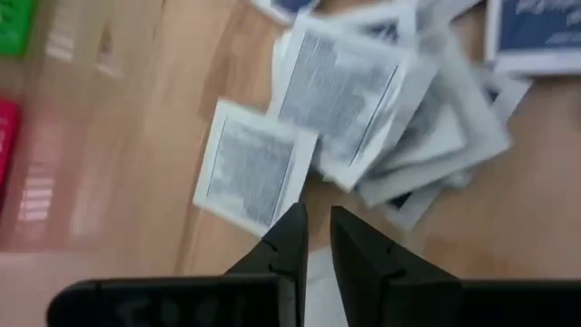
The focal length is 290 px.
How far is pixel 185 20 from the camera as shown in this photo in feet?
0.452

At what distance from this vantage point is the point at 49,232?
6.23 inches

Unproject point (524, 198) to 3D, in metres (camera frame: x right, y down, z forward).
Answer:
(0.085, 0.012, 0.107)

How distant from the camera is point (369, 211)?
119 millimetres

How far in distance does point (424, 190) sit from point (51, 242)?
0.624 feet

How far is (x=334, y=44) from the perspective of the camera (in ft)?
0.322

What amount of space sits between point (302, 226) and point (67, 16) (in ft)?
0.558

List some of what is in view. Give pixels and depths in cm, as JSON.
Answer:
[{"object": "pale strip", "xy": [317, 278], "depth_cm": 11.7}]

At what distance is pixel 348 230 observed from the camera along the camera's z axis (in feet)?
0.272

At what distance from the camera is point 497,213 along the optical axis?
10.9 centimetres

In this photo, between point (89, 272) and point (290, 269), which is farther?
point (89, 272)

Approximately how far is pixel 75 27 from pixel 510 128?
0.683 feet

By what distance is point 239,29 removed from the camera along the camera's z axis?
0.432 feet

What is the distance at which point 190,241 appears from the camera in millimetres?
138

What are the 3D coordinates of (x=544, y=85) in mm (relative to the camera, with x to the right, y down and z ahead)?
(90, -29, 104)

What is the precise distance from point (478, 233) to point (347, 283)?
62mm

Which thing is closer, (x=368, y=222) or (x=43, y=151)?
(x=368, y=222)
